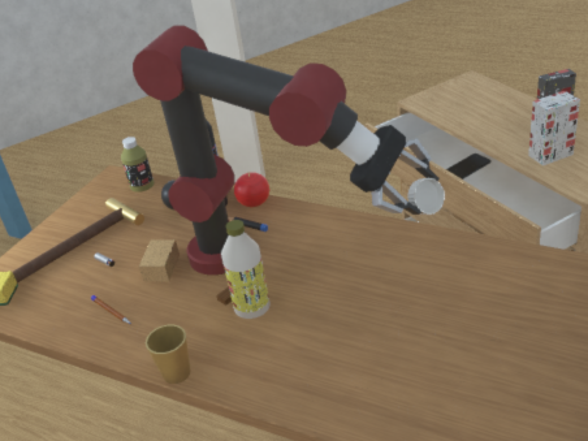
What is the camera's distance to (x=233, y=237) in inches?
49.55

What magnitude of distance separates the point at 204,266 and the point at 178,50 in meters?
0.428

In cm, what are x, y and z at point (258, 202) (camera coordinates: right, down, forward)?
(-7.7, -3.9, 159.7)

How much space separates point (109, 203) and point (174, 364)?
0.582 m

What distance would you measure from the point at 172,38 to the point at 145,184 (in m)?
0.565

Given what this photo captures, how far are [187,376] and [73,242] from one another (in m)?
0.486

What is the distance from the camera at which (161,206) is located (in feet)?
5.497

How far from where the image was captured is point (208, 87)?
1.189 m

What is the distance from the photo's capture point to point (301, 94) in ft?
3.538

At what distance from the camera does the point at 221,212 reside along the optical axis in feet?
4.631

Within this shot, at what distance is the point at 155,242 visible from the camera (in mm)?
1497

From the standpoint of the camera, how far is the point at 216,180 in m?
1.368

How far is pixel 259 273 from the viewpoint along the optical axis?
1298 mm

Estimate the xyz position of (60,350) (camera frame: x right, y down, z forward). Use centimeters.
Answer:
(-42.1, 23.4, 133.3)

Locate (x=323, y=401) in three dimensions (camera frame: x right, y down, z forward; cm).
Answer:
(4.6, 28.5, 116.5)

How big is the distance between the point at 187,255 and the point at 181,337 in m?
0.267

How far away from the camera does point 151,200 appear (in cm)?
169.8

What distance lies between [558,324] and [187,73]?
2.414ft
